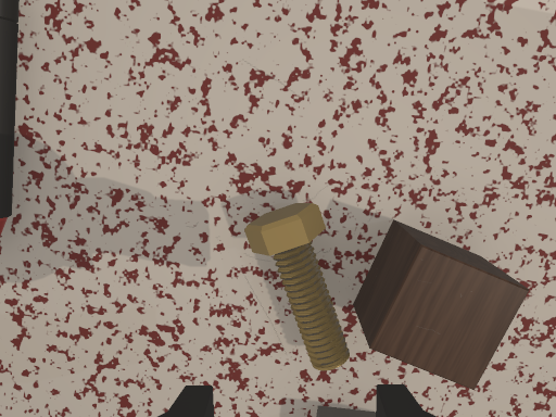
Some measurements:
Input: what's the real distance the bolt at pixel (302,278) to the cube at pixel (436,305)
Output: 58 millimeters.
Input: In this picture, how far from the camera is the cube at pixel (436,305)?
Output: 187 millimeters.
Input: How far from the camera would you say the bolt at pixel (302,278) is?
Output: 211 millimeters.
Input: The point at (127,189) — depth?
Output: 229 millimeters.
Input: Quick one: depth of the point at (335,110)?
Output: 220 millimeters.
Input: What's the camera's distance to the point at (411,276)?
Output: 185 millimeters.
Input: Looking at this photo, what's the depth of the point at (282,126)?
Output: 222 millimeters.
Input: The point at (127,189) to the point at (459,151), how far?
Output: 162 millimeters.
